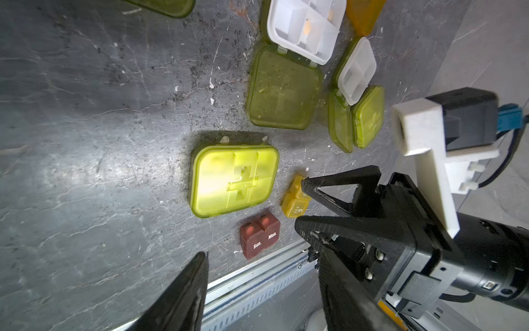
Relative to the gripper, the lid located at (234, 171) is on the left.
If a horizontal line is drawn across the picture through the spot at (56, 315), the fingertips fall above it.
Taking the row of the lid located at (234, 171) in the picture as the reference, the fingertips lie below it.
